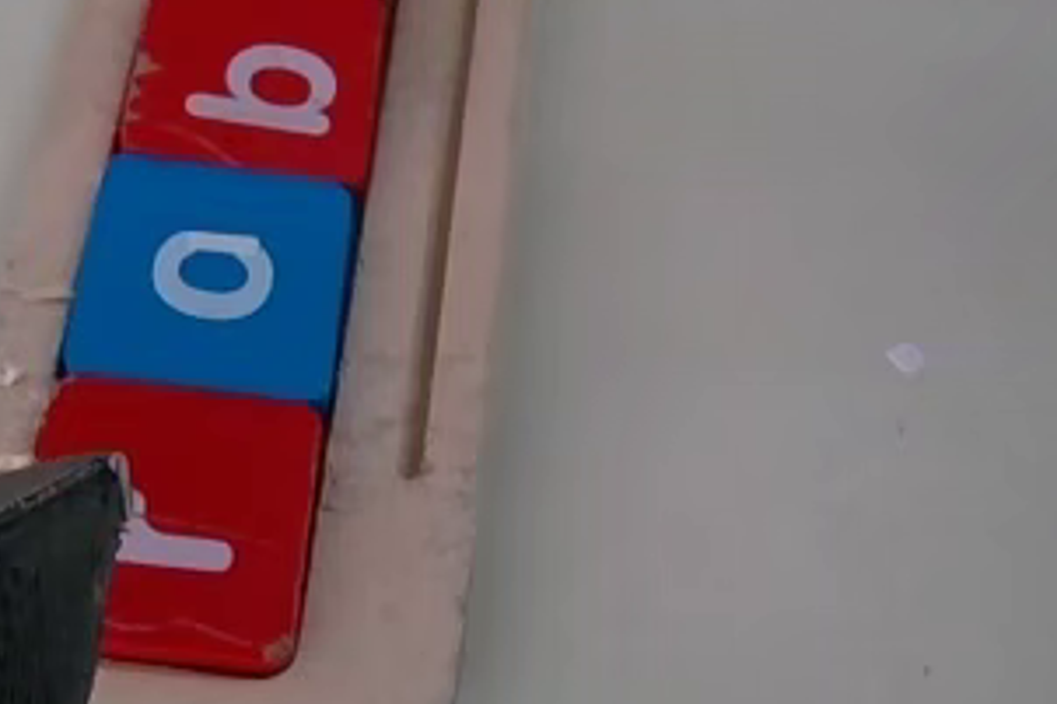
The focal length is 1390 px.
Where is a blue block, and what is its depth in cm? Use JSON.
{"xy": [215, 274], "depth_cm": 15.8}
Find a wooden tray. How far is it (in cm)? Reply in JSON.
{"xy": [372, 677], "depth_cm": 14.5}
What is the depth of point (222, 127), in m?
0.167
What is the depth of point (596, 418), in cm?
16.8
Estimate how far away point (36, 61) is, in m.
0.181
